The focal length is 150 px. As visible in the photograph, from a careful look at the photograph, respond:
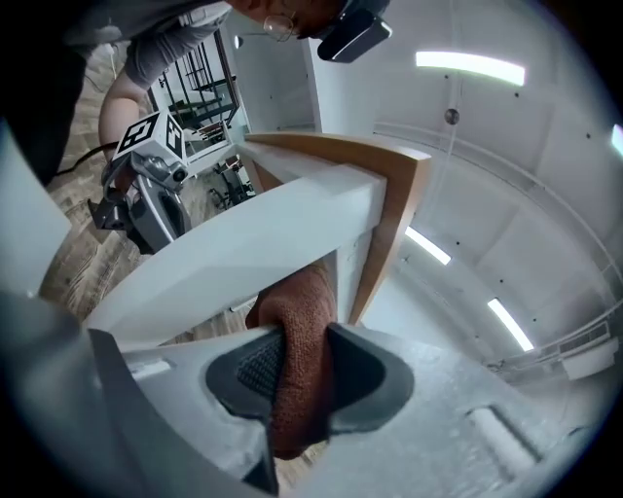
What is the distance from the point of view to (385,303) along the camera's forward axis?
290.5cm

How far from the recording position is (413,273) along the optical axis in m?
3.145

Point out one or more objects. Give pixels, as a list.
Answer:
- cloth [296, 374]

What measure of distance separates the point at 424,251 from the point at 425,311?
1327 millimetres

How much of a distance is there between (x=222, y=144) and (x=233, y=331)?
1185 millimetres

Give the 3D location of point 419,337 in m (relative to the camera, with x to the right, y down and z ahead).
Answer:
(2.164, 1.768, 2.350)

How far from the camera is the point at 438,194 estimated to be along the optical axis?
2.090m

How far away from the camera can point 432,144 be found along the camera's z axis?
177.6 centimetres

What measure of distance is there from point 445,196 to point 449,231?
0.632 meters

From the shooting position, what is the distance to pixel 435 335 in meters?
2.266

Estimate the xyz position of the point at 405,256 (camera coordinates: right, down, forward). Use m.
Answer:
(2.213, 0.138, 3.174)

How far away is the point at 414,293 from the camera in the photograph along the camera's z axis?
9.467 feet

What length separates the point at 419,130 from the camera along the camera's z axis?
185.5cm

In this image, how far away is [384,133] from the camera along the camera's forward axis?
97.83 inches
